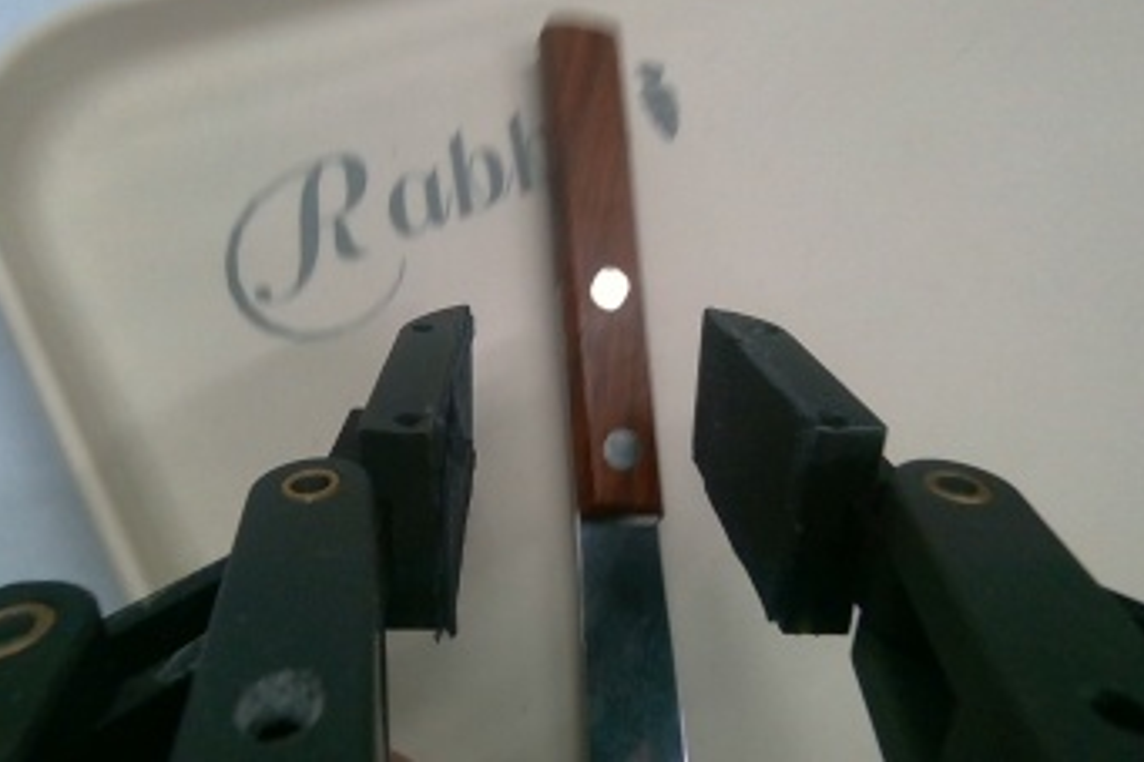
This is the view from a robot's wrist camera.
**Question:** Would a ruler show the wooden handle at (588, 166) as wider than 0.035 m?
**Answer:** no

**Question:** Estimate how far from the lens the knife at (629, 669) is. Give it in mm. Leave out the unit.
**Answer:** 110

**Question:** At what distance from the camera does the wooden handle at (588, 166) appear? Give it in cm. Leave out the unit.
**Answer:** 13.6

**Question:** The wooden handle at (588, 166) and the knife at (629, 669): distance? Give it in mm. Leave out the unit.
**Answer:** 87

